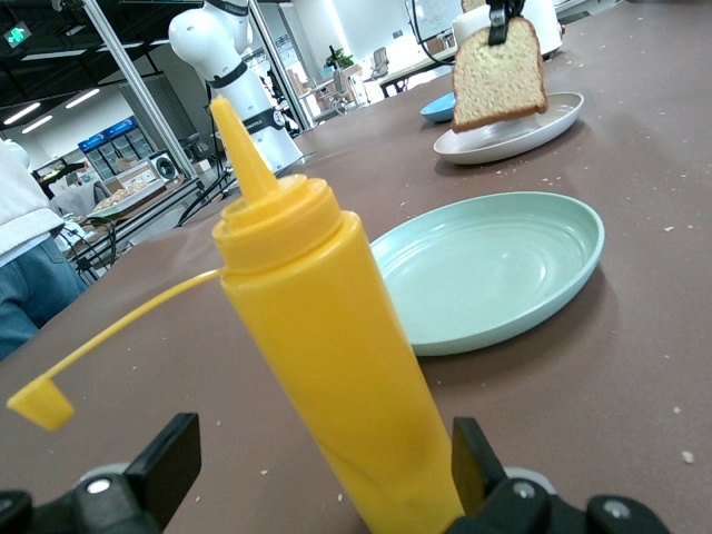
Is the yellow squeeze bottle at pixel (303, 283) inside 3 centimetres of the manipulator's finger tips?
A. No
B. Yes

A. No

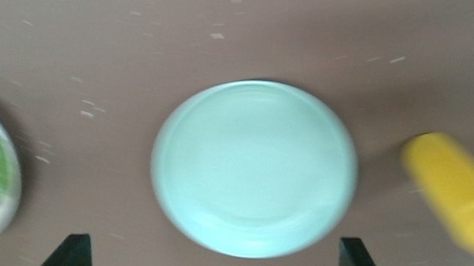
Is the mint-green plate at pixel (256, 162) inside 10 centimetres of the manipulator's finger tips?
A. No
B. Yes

A. No

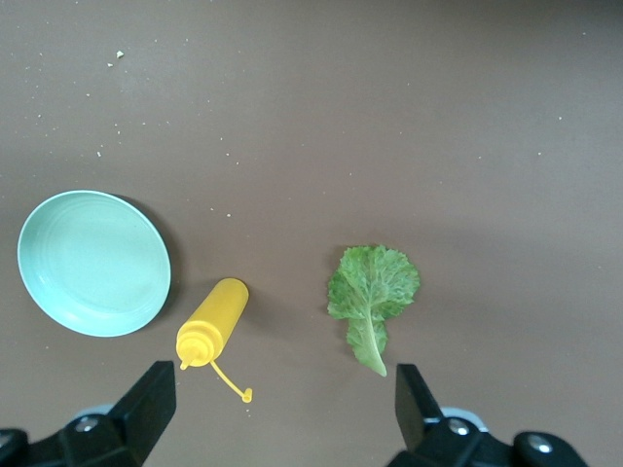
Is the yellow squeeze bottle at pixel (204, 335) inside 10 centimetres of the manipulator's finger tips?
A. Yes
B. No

B. No

